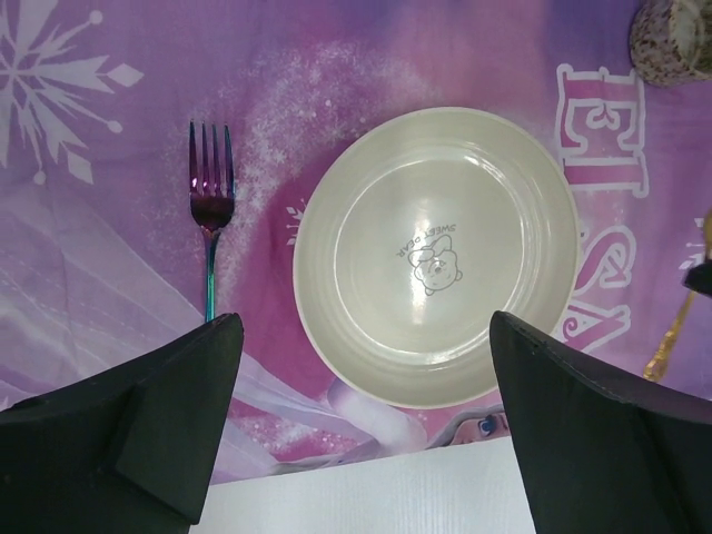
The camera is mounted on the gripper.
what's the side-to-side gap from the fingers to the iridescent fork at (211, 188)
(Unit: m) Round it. Left: 0.09 meters
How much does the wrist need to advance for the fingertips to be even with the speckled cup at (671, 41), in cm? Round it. Around 21 centimeters
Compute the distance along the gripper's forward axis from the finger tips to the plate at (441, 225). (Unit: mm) Around 132 millimeters
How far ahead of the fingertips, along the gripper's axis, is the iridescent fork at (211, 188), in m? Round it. Around 0.13 meters
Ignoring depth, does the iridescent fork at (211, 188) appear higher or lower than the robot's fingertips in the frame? Higher
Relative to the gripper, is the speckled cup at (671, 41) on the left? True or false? False
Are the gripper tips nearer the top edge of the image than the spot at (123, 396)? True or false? True
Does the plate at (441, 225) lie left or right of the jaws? Right
